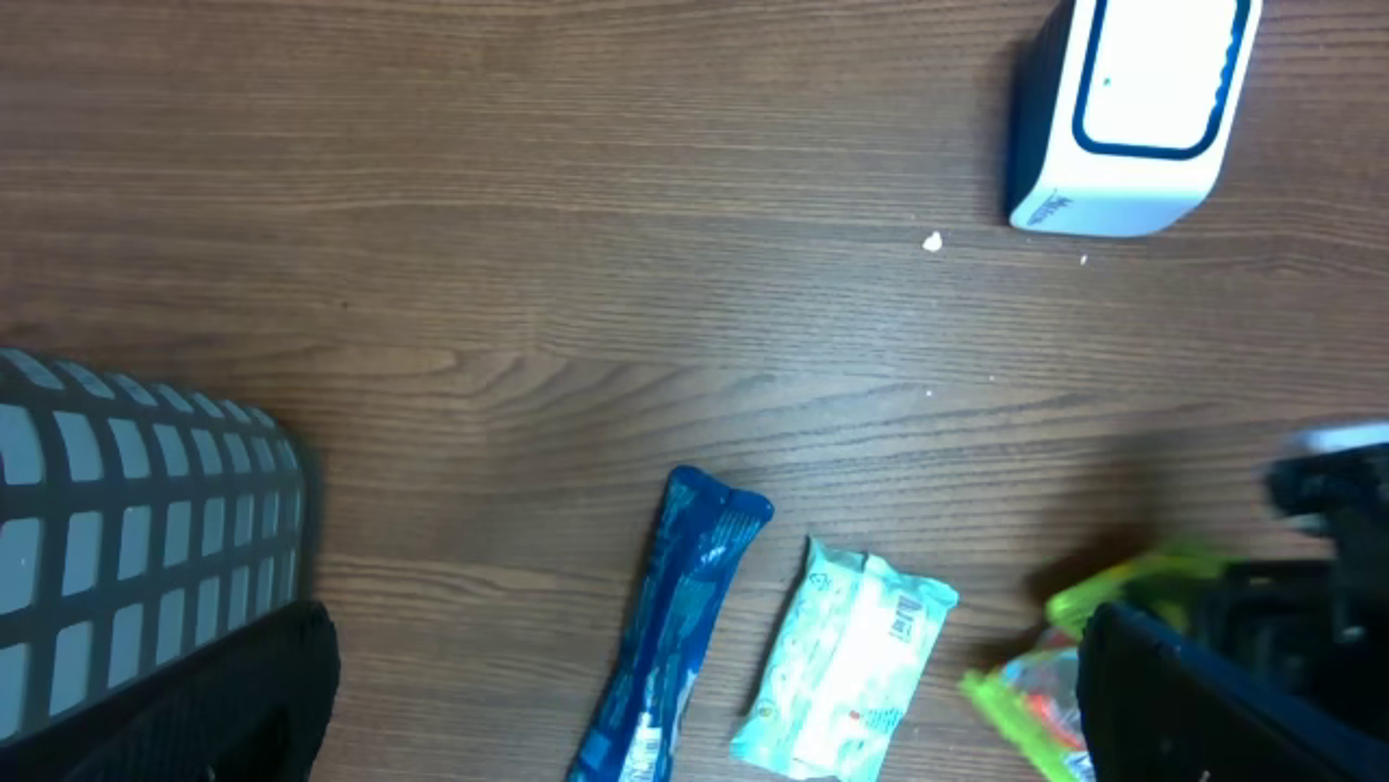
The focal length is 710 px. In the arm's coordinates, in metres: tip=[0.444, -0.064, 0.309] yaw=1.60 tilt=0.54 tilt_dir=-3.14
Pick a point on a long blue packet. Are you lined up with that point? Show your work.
Long blue packet: pixel (717, 518)
Going straight down, the gripper lands at: (688, 500)
Error right in the picture ≈ 0.016 m
Error up in the picture ≈ -0.008 m
Picture right, in the arm's axes = (cos(yaw), sin(yaw)) = (cos(1.60), sin(1.60)) = (-0.029, 1.000)
Picture up, in the arm's axes = (-sin(yaw), cos(yaw)) = (-1.000, -0.029)
Move = error right × picture right + error up × picture up = 0.016 × (-0.029, 1.000) + (-0.008) × (-1.000, -0.029) = (0.008, 0.016) m
New position = tip + move = (0.444, -0.064) + (0.008, 0.016) = (0.452, -0.048) m
Length of the move = √(0.008² + 0.016²) = 0.018 m
Lined up (within 0.02 m)? 0.018 < 0.02, so yes
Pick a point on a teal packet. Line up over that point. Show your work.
Teal packet: pixel (864, 617)
Going straight down, the gripper lands at: (688, 500)
Error right in the picture ≈ 0.094 m
Error up in the picture ≈ -0.061 m
Picture right, in the arm's axes = (cos(yaw), sin(yaw)) = (cos(1.60), sin(1.60)) = (-0.029, 1.000)
Picture up, in the arm's axes = (-sin(yaw), cos(yaw)) = (-1.000, -0.029)
Move = error right × picture right + error up × picture up = 0.094 × (-0.029, 1.000) + (-0.061) × (-1.000, -0.029) = (0.058, 0.096) m
New position = tip + move = (0.444, -0.064) + (0.058, 0.096) = (0.502, 0.032) m
Length of the move = √(0.058² + 0.096²) = 0.112 m
Lined up before the move (within 0.02 m)? 0.112 ≥ 0.02, so no
